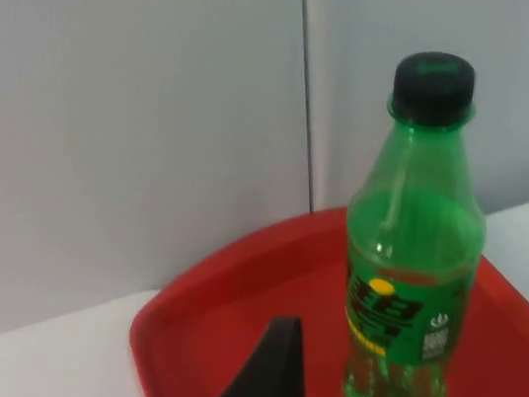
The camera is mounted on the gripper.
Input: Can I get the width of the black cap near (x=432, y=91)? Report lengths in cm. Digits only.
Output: 2.7
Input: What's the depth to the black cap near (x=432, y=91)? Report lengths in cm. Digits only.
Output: 20.6
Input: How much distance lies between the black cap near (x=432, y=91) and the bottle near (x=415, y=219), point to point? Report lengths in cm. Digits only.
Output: 5.7
